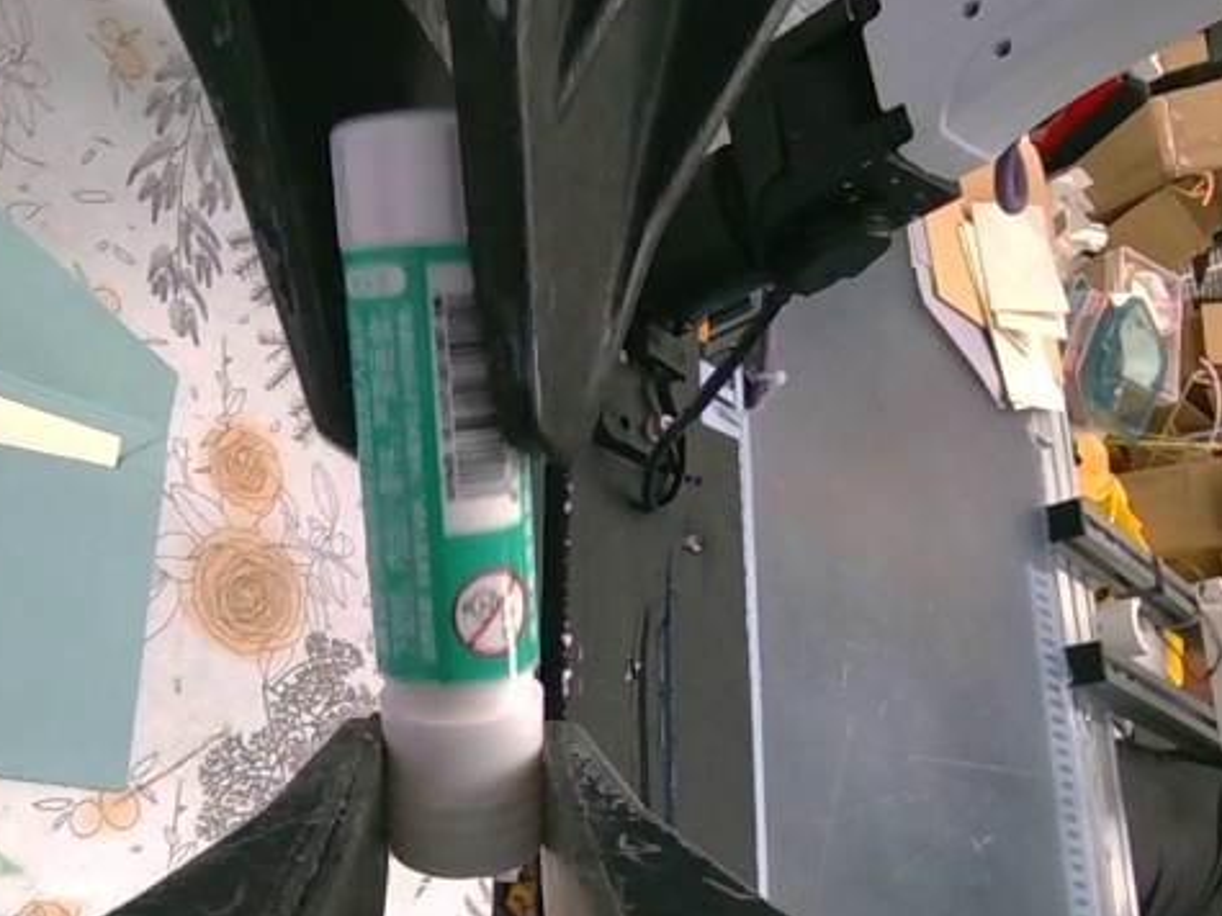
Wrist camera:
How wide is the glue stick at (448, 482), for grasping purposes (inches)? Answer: 0.7 in
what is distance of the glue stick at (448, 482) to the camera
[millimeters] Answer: 115 mm
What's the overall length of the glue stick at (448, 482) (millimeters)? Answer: 83 mm
